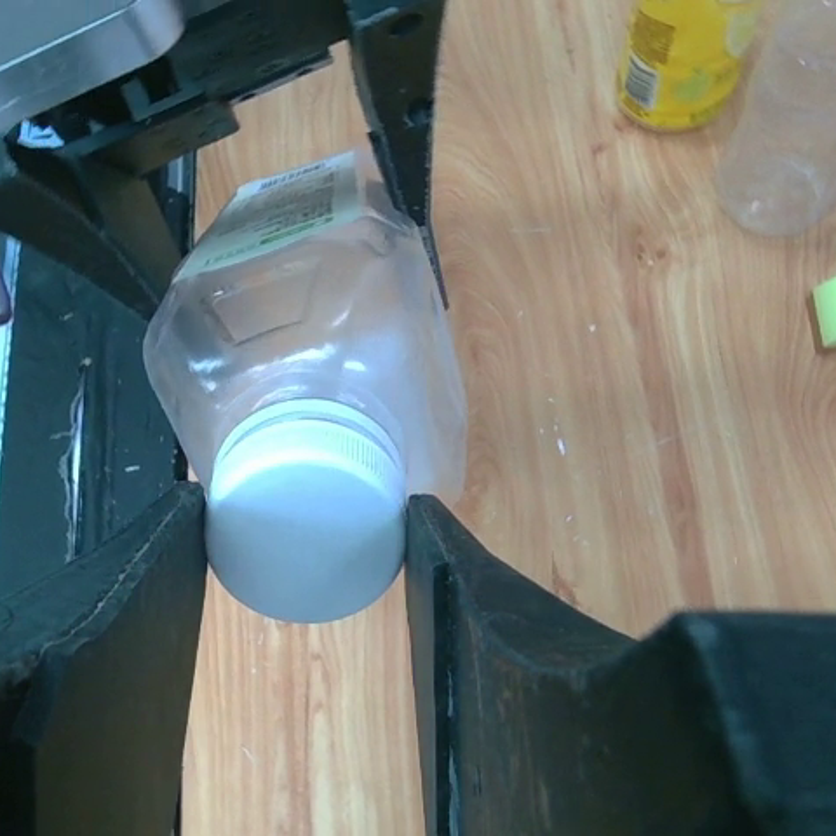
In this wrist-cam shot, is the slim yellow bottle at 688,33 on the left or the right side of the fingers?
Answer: Right.
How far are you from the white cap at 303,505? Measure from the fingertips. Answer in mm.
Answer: 12 millimeters.
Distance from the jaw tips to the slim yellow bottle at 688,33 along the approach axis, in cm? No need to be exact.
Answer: 30 centimeters.
